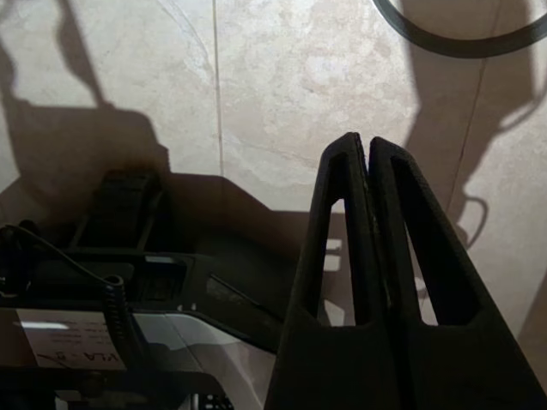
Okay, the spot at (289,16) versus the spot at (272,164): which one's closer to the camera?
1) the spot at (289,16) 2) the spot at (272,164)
1
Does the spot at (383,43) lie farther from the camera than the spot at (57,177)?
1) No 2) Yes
1
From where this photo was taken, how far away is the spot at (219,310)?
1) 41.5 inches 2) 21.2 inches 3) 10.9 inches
2
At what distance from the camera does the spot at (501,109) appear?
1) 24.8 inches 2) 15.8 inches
1
